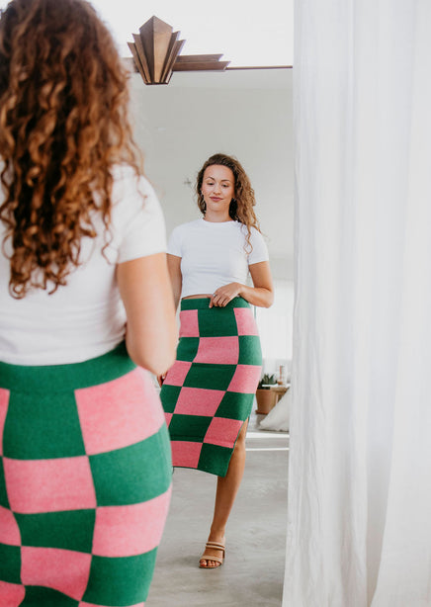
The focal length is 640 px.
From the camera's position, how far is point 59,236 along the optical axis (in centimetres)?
78

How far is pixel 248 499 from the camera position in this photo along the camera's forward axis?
3254 millimetres

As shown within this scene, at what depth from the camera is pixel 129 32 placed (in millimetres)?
4480

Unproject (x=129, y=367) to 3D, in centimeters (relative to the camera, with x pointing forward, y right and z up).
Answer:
(88, -12, -9)

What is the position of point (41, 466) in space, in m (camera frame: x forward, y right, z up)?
(0.83, -0.23, -0.21)

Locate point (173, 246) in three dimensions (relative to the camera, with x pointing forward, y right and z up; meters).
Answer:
(2.48, -0.16, 0.22)

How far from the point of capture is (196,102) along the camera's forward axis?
615 centimetres

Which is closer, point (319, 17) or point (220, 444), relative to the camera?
point (319, 17)

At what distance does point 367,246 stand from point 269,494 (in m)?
2.08

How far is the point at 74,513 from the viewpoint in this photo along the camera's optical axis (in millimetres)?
845

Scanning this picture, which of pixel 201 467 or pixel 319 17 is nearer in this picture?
pixel 319 17

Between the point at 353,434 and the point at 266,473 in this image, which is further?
the point at 266,473

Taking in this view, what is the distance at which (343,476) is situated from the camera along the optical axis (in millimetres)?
1660

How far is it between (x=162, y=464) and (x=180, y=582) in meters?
1.42

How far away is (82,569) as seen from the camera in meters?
0.86

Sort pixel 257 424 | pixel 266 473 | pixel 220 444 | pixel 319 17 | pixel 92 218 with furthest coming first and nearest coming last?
pixel 257 424, pixel 266 473, pixel 220 444, pixel 319 17, pixel 92 218

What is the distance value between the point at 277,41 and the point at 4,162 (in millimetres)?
4347

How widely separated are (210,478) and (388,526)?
7.23 ft

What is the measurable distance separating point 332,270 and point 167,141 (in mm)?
5695

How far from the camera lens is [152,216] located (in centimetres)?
80

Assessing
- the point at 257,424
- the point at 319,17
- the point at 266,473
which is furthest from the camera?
the point at 257,424

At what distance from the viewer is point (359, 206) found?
1634 millimetres

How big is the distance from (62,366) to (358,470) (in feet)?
3.41
